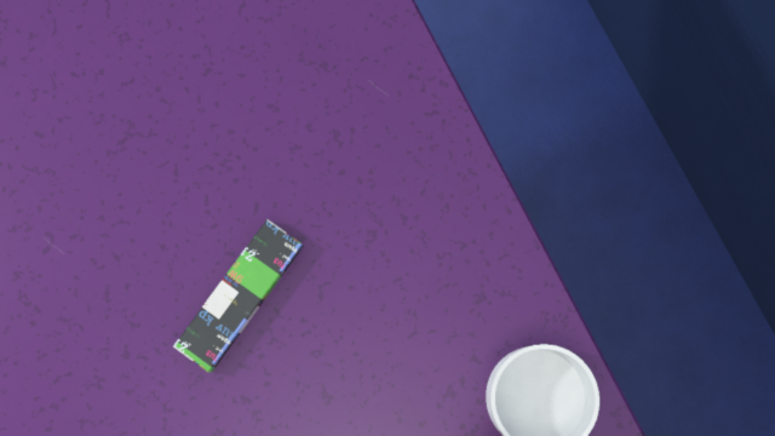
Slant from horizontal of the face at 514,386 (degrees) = 0 deg
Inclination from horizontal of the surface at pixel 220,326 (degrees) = 0 deg
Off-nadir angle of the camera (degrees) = 9 deg
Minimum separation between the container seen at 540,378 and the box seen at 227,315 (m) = 0.141 m
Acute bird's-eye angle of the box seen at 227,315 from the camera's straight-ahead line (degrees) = 35 deg
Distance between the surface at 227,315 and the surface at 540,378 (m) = 0.197 m
